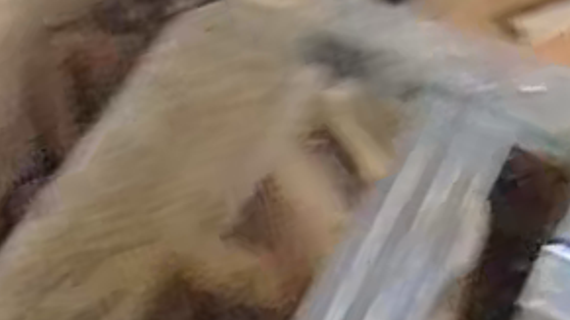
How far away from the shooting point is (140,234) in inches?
28.49

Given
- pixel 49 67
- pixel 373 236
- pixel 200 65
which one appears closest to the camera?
pixel 373 236

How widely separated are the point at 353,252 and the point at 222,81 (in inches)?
6.67

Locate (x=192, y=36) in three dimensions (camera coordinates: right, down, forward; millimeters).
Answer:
(-62, -83, 783)

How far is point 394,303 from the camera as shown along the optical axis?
0.67m

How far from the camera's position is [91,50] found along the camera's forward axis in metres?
1.71

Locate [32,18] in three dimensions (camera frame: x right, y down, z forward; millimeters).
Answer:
(-351, -198, 1640)

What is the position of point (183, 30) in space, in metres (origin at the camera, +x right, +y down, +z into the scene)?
(-0.069, -0.088, 0.786)

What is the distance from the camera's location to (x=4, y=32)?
1617 millimetres

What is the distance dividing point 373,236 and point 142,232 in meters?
0.15

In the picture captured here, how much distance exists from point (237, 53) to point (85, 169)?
0.13 meters

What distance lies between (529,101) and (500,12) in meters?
0.78

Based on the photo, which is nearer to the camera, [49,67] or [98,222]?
[98,222]

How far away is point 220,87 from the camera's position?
778 millimetres

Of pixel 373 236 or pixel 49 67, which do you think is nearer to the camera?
pixel 373 236

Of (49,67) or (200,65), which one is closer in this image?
(200,65)

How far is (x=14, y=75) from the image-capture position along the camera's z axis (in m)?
1.65

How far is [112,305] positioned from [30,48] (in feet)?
3.33

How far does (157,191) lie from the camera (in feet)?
2.40

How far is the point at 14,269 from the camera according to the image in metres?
0.71

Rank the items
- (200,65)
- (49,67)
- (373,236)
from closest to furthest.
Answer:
(373,236)
(200,65)
(49,67)

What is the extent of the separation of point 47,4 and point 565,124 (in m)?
1.07

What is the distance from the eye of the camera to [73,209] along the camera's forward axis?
72.6 cm
